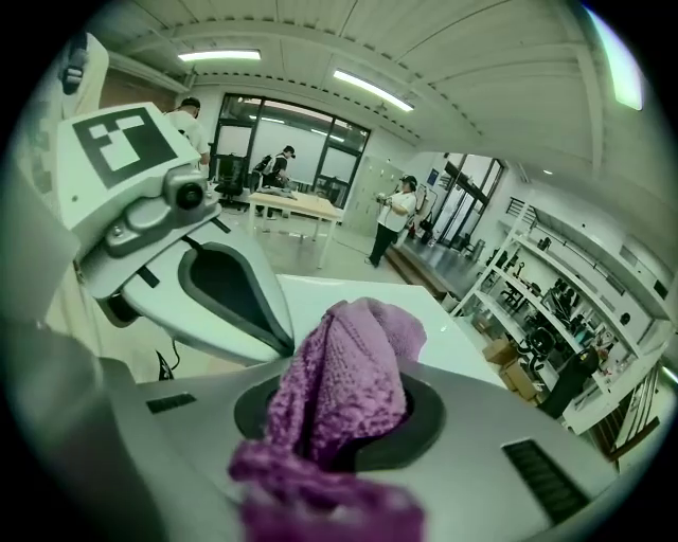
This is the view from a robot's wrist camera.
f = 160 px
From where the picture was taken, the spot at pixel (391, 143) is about 125.0 in away.
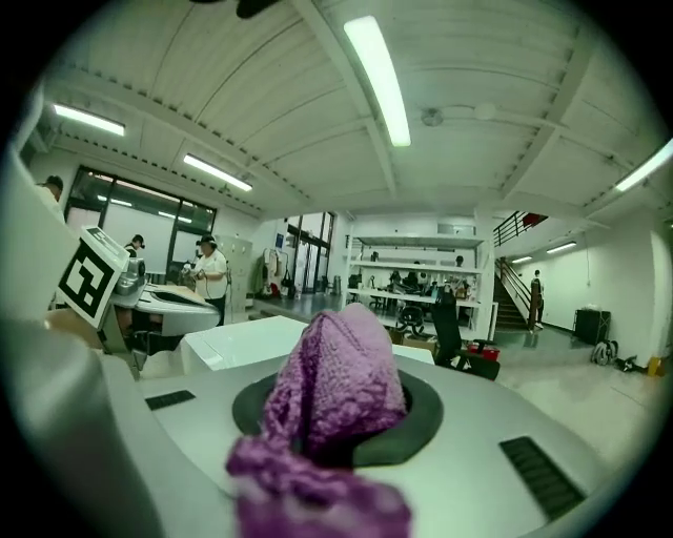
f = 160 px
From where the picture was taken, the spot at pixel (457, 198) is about 85.1 in away.
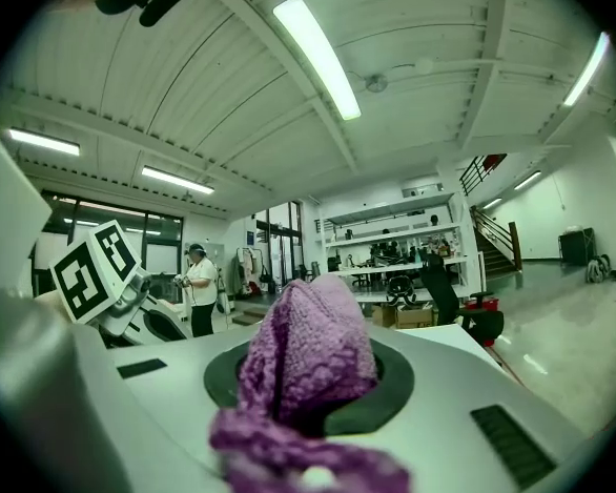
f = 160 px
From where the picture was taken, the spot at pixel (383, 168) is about 94.7 in away.
